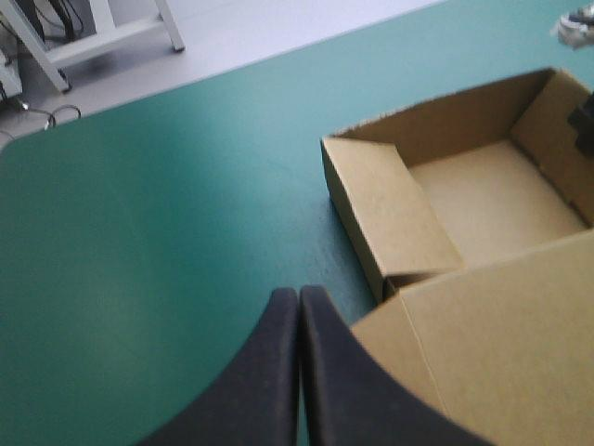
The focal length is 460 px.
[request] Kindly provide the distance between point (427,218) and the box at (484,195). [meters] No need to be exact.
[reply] 0.12 m.
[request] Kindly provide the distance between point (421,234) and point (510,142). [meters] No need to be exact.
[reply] 0.22 m.
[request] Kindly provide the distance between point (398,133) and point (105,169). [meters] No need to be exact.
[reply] 0.41 m.
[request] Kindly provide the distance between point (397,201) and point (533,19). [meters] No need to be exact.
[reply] 0.44 m.
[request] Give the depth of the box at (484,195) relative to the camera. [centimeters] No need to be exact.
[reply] 53 cm.
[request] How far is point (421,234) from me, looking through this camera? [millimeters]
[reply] 432 mm.
